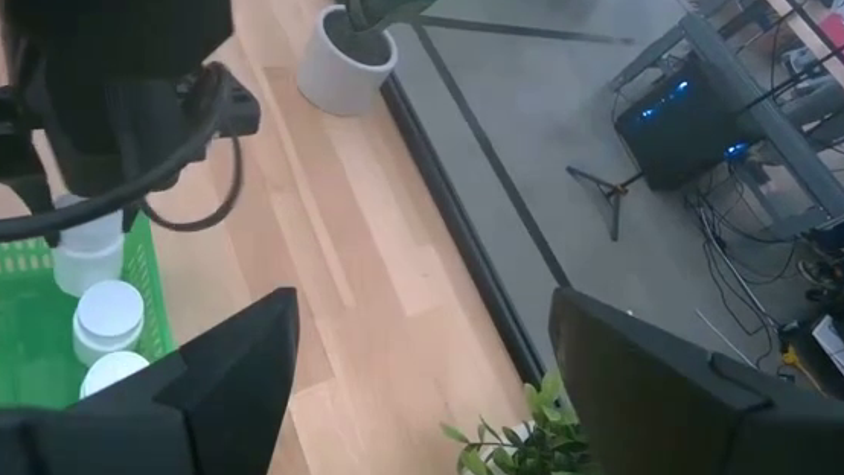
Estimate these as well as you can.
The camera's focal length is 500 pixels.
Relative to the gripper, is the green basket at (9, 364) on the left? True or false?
true
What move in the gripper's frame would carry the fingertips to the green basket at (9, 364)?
left by 246 millimetres, then down by 134 millimetres, then forward by 172 millimetres
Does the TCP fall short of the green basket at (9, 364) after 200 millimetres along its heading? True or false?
false
